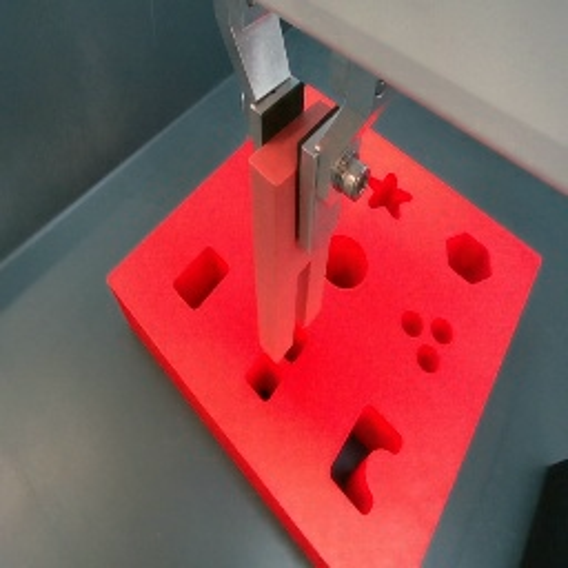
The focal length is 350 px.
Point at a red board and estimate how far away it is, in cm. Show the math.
Pixel: (358, 440)
Opposite edges: (232, 452), (475, 209)
Apparent size = sqrt((475 - 232)**2 + (452 - 209)**2) = 344 px
True size ~ 23.0 cm
Distance = focal length * true size / apparent size = 350 * 23.0 / 344 = 23.4 cm
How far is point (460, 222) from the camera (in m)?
0.269
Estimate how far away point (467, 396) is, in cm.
21.2
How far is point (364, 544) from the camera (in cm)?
17.7
